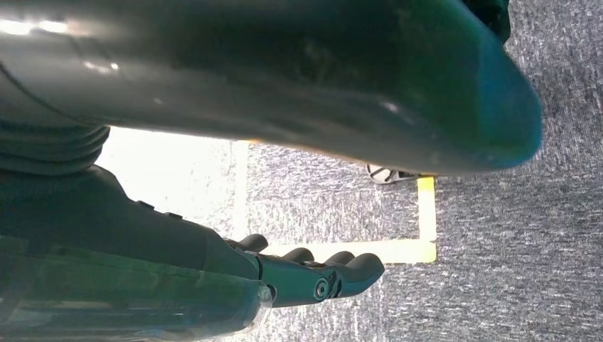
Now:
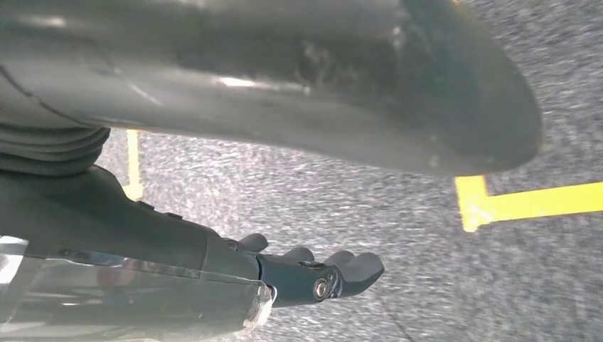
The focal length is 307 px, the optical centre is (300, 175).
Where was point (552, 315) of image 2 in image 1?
out of view
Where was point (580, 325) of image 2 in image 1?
out of view
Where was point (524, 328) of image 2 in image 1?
out of view
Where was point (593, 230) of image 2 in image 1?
out of view
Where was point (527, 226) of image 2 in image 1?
out of view
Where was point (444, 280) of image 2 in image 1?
out of view
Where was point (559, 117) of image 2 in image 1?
out of view
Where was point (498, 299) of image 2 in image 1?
out of view
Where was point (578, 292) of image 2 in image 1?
out of view
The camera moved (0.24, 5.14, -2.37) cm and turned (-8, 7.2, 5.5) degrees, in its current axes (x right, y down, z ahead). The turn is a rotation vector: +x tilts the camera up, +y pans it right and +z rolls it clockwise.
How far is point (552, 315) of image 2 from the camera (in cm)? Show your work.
In image 1: out of view, so can't triangulate
Depth ~ 46.1 cm
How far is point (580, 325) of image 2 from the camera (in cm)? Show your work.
In image 1: out of view, so can't triangulate
Depth ~ 44.6 cm
